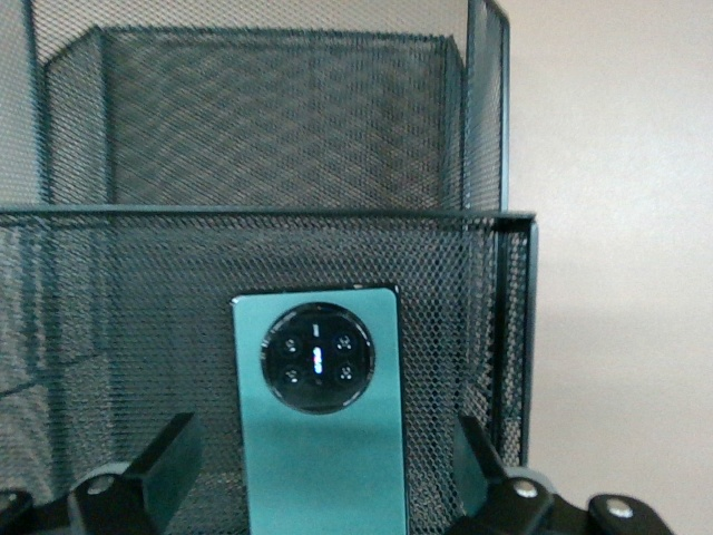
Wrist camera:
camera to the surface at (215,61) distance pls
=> 29.8 centimeters.
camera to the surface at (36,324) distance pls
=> 23.4 centimeters.
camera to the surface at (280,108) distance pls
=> 30.3 centimeters.
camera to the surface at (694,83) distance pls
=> 31.6 centimeters.
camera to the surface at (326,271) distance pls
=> 31.1 centimeters.
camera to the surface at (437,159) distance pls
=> 31.1 centimeters.
